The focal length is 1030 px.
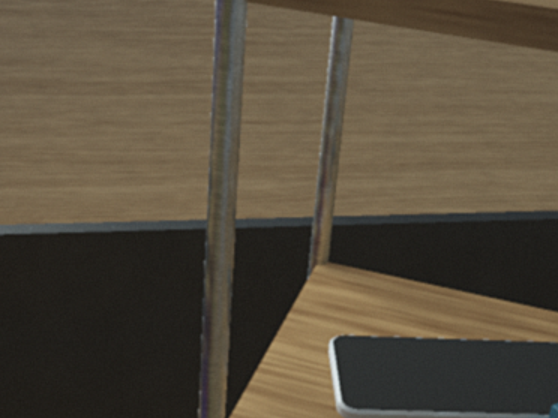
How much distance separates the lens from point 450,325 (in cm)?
65.1

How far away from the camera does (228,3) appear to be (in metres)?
0.41

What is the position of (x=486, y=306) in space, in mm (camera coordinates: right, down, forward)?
(137, 64, 675)

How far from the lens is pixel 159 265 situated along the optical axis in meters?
1.10

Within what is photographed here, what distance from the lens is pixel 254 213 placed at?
2744 mm

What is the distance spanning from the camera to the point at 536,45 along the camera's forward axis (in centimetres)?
39.0

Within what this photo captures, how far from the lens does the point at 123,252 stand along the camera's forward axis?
1089mm

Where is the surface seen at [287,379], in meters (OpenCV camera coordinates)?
(0.005, 0.099, 0.590)

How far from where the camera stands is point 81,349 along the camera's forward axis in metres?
1.14

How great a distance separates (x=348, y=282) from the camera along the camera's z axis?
689 mm

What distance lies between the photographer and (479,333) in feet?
2.12
